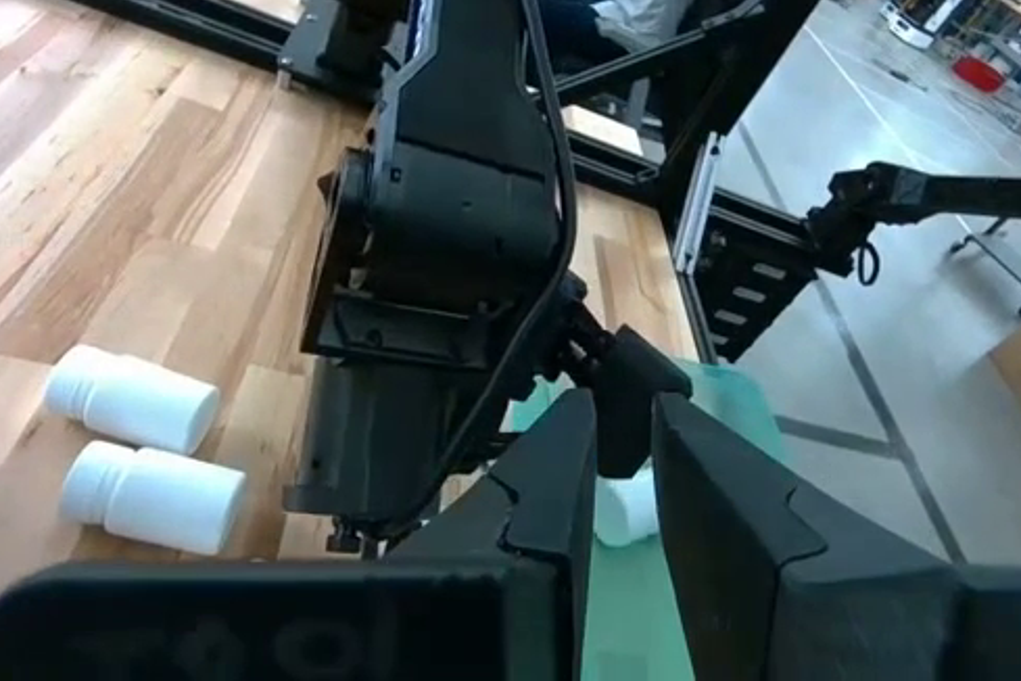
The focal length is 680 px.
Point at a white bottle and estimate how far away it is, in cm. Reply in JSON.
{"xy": [161, 500], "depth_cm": 30.7}
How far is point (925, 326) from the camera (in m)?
2.94
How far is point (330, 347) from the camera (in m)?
0.24
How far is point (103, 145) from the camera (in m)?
0.49
